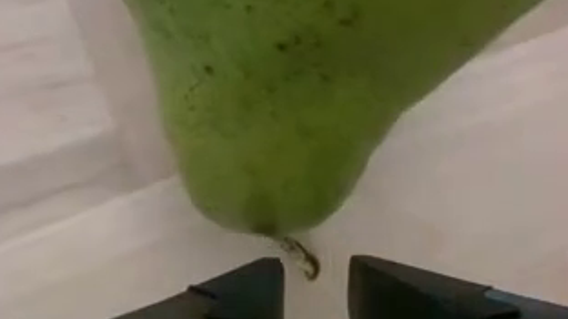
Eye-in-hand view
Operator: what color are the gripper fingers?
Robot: black
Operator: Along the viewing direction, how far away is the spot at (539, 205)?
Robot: 12.7 cm
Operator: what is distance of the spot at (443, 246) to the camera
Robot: 12.5 cm
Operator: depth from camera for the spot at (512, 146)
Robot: 12.7 cm
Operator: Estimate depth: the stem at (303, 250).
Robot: 12.2 cm
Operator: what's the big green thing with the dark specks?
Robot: a pear
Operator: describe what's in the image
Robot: A green pear with dark specks and a short stem lies on a pale surface, with two dark gripper fingers at the bottom edge.
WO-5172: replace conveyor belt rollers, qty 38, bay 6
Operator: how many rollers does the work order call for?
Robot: 38 rollers
